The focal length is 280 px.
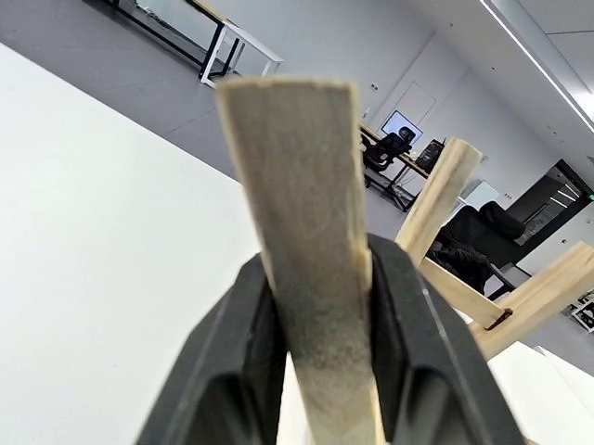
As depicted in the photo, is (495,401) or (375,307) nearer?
(495,401)

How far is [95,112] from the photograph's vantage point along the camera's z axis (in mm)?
374

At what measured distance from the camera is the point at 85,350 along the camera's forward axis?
184 millimetres

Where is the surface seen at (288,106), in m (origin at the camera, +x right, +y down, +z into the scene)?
(-0.004, -0.025, 0.054)

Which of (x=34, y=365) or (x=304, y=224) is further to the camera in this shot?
(x=34, y=365)

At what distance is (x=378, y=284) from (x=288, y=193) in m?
0.03

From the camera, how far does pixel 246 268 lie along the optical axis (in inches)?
2.77

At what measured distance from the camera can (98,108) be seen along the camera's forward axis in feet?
1.26

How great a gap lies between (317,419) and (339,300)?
47 millimetres

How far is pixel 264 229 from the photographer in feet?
0.20

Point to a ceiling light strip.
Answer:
(530, 56)

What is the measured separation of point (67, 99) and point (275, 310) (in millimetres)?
464

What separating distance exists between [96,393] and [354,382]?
18.0cm

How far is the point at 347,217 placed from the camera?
2.37 inches

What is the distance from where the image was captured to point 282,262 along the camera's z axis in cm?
6.3

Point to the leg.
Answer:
(292, 158)

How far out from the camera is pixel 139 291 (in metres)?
0.24

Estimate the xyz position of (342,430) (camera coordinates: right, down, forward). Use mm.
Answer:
(11, 63, 91)

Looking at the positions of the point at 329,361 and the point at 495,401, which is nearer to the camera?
the point at 495,401
